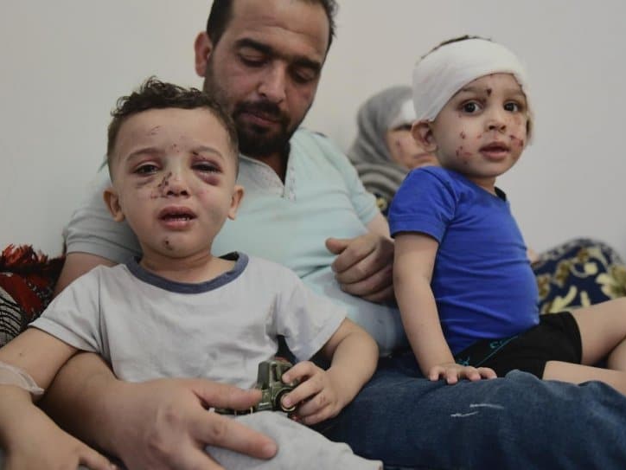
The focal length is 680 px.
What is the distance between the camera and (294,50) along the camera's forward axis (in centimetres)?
138

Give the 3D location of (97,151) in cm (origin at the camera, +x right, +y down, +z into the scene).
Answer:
(-46, -18, 146)

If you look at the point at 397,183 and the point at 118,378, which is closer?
the point at 118,378

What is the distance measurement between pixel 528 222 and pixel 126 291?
1.84 meters

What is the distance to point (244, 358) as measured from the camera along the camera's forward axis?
99 cm

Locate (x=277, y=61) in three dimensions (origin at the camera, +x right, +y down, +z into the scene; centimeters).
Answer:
(-7, -35, 138)

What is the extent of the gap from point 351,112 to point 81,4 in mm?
1063

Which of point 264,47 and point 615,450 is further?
point 264,47

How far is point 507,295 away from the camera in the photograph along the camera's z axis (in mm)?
1181

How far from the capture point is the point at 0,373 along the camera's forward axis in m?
0.84

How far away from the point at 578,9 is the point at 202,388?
222 cm

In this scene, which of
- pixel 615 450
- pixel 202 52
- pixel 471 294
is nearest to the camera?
pixel 615 450

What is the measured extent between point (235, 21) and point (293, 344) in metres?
0.71

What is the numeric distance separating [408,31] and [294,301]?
1.52 meters

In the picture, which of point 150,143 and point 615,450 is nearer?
point 615,450

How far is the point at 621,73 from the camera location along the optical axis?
8.15 feet

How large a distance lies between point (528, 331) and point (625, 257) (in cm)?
158

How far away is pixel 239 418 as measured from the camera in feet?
2.75

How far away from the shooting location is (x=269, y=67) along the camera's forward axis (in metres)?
1.38

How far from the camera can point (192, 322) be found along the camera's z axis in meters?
0.95

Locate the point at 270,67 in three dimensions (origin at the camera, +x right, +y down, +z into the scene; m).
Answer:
(-0.09, -0.34, 1.38)

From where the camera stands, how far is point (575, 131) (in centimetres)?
249

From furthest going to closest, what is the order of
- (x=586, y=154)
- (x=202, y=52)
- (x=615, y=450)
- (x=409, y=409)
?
(x=586, y=154), (x=202, y=52), (x=409, y=409), (x=615, y=450)
